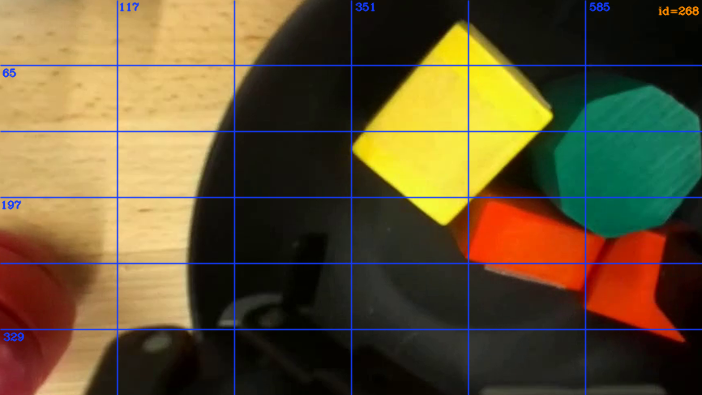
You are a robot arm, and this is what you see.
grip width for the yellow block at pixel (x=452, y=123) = 4.1 cm
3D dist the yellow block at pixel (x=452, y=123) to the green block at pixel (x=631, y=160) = 4.6 cm
